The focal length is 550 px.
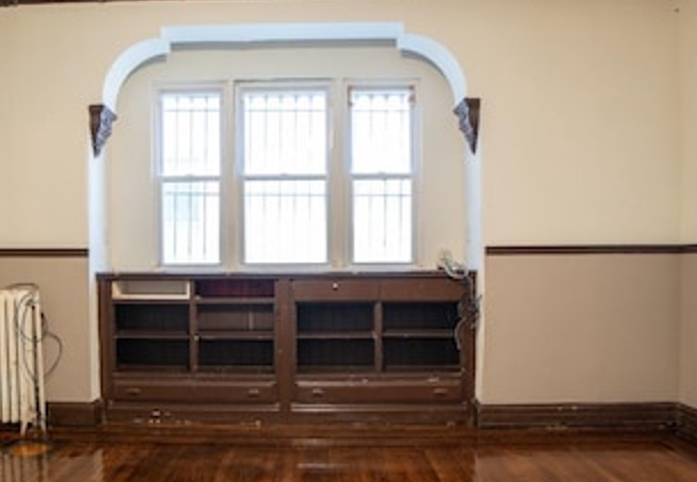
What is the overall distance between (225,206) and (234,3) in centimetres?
139

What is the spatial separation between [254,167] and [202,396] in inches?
65.2

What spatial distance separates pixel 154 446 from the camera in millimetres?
3162

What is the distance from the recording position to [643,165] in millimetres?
3665

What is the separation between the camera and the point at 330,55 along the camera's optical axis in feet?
13.2

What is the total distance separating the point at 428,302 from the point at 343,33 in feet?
6.07

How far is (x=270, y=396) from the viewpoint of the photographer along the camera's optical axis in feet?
11.5

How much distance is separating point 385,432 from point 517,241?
1.45 m

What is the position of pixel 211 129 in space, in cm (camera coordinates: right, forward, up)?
(-105, 404, 84)

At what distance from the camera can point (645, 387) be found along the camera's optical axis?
12.0 ft

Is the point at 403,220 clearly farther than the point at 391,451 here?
Yes

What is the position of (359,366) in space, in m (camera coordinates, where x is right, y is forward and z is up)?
(0.04, 3.74, -0.84)

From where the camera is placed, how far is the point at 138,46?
11.4 feet

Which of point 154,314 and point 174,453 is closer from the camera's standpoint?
point 174,453

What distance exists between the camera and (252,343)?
3818 mm

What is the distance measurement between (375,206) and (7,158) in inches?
99.2

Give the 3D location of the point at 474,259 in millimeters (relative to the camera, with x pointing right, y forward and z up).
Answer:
(779, 3698, -116)

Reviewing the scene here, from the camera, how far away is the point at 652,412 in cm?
365

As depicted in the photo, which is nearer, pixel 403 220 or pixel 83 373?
pixel 83 373

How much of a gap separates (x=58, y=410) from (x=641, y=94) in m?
4.17

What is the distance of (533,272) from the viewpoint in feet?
11.8
